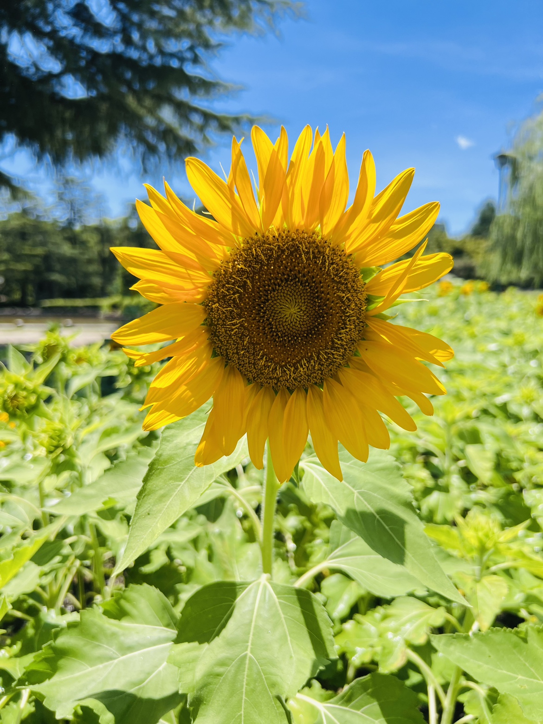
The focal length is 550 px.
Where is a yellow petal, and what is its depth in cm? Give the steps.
Pixel: (334, 190)
Opposite edges: (326, 236), (344, 133)
Apparent size = √((344 - 326)² + (236 - 133)²) = 105 px
True size ≈ 5.6 cm
Depth = focal length × true size / apparent size = 550 × 5.6 / 105 = 29.3 cm
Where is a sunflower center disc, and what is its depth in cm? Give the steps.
Pixel: (287, 308)
Opposite edges: (209, 321), (365, 295)
Apparent size = √((365 - 209)² + (321 - 295)²) = 158 px
True size ≈ 9.2 cm
Depth = focal length × true size / apparent size = 550 × 9.2 / 158 = 32.0 cm
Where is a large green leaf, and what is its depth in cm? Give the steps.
Pixel: (173, 483)
Opposite edges: (113, 575), (208, 405)
Apparent size = √((208 - 113)² + (575 - 405)²) = 195 px
True size ≈ 10.2 cm
Depth = focal length × true size / apparent size = 550 × 10.2 / 195 = 28.8 cm
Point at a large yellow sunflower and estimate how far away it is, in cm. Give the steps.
Pixel: (285, 306)
Opposite edges: (259, 129), (288, 476)
Apparent size = √((288 - 259)² + (476 - 129)²) = 348 px
True size ≈ 19.8 cm
Depth = focal length × true size / apparent size = 550 × 19.8 / 348 = 31.3 cm
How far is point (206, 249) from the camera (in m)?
0.31
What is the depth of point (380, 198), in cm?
29.3
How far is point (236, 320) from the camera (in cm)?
32.0
